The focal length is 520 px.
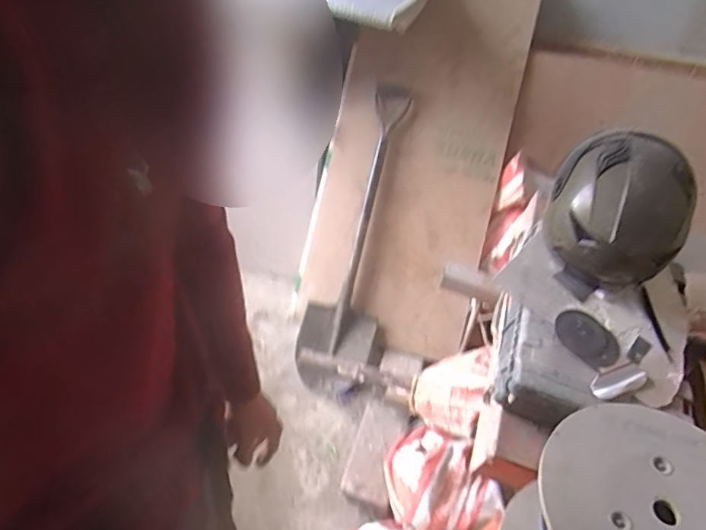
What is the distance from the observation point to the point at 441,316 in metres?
1.51

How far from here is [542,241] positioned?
1.02 m

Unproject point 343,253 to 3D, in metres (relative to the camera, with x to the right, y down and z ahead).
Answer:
(-0.029, -0.036, 1.573)

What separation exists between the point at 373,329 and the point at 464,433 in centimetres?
46.3

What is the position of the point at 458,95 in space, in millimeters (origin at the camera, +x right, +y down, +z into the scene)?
(289, -464, 1421)

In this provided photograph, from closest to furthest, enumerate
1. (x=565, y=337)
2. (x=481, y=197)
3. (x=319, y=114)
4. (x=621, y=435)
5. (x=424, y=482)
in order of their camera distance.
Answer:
(x=621, y=435) < (x=565, y=337) < (x=424, y=482) < (x=481, y=197) < (x=319, y=114)

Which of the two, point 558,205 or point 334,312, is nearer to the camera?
point 558,205

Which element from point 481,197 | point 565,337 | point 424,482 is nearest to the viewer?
point 565,337

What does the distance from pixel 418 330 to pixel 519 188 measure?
499 mm

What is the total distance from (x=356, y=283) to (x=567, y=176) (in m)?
0.76

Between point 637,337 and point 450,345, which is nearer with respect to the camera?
point 637,337

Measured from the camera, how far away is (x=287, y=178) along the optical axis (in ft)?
5.71

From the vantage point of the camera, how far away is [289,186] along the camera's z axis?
5.723 ft

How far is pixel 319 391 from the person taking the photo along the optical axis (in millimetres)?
1474

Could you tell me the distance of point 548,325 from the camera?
946mm

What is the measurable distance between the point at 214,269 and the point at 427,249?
1.10m

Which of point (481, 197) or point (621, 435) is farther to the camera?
point (481, 197)

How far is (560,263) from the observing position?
99.3 centimetres

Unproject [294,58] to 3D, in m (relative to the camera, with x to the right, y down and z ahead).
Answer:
(-0.181, -0.643, 1.617)

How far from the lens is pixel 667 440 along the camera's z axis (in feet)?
2.33

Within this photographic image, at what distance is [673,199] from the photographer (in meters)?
0.83

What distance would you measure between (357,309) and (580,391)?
0.77 meters

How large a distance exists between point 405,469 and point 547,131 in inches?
36.86
